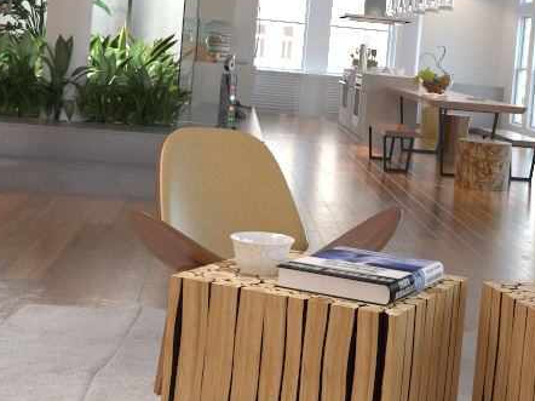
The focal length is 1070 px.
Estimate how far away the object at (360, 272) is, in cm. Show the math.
Edges: (282, 263), (429, 286)
True span ~ 34.4 cm
Apparent span = sqrt((429 - 282)**2 + (286 - 263)**2) = 149 px
Depth = focal length * true span / apparent span = 1070 * 34.4 / 149 = 247.0 cm
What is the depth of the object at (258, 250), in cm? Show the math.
Edges: (232, 240), (294, 240)
True span ~ 14.8 cm
Apparent span = 294 - 232 = 62 px
Depth = focal length * true span / apparent span = 1070 * 14.8 / 62 = 255.4 cm
